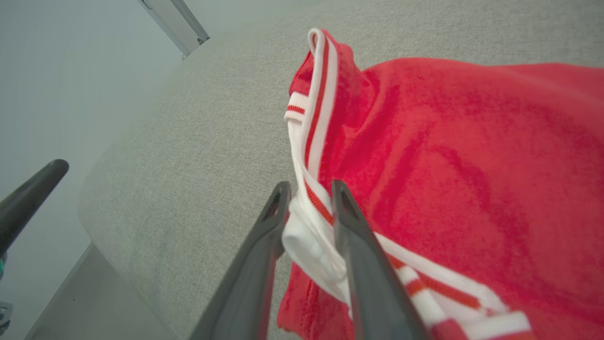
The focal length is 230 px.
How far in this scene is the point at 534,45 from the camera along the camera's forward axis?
158 mm

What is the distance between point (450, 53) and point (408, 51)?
3.6 cm

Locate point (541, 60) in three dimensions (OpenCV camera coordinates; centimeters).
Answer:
(16.8, -7.6, 15.1)

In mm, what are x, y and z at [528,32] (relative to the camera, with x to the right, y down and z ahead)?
(174, -104, 166)

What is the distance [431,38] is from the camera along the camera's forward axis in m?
0.209

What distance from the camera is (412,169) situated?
0.140m

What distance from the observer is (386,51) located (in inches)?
8.85

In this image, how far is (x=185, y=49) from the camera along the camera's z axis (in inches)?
34.40

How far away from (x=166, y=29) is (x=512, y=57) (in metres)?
0.999

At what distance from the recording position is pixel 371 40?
0.245m

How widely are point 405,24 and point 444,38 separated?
52 mm

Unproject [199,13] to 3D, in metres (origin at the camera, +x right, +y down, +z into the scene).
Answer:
(-0.359, -0.553, 0.809)

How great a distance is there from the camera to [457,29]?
7.89 inches

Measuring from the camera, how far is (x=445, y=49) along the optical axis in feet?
0.637

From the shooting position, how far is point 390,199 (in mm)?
133
